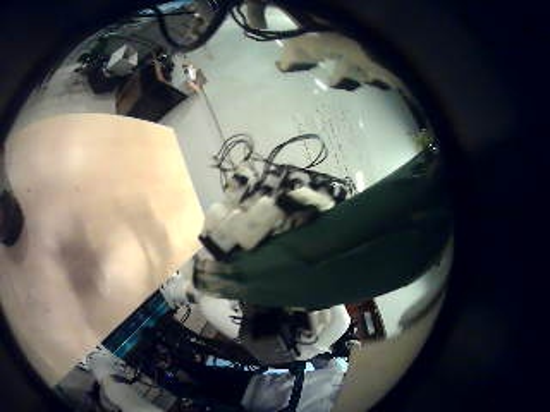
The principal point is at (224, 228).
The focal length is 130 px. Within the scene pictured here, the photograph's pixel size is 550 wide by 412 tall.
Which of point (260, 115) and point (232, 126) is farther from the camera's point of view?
point (232, 126)

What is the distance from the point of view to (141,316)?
36.9 centimetres

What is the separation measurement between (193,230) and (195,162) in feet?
2.699

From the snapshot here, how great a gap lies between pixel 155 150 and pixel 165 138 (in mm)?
143

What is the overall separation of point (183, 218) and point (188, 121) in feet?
3.636

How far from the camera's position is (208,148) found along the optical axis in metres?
1.066

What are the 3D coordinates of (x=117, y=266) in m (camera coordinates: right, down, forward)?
(-0.332, 0.121, 0.318)

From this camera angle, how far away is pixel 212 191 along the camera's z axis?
1.207 metres

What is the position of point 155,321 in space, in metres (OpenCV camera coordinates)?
(-0.281, 0.385, 0.411)

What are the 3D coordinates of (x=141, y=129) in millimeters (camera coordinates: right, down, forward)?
(-394, -473, 445)

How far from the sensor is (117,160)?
0.350 m

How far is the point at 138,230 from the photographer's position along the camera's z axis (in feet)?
1.344

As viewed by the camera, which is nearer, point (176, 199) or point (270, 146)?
point (176, 199)

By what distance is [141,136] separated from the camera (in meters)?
0.448

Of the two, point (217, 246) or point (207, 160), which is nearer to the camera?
point (217, 246)

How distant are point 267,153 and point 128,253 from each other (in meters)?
1.106

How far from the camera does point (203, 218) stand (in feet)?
2.606

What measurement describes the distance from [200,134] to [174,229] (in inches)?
39.76

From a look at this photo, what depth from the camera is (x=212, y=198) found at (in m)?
1.232

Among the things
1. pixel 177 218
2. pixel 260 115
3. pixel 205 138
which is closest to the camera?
pixel 177 218

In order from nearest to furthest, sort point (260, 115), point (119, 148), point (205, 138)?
point (119, 148) < point (260, 115) < point (205, 138)

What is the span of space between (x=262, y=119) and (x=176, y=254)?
116.5 centimetres

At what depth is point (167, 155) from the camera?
0.592 metres
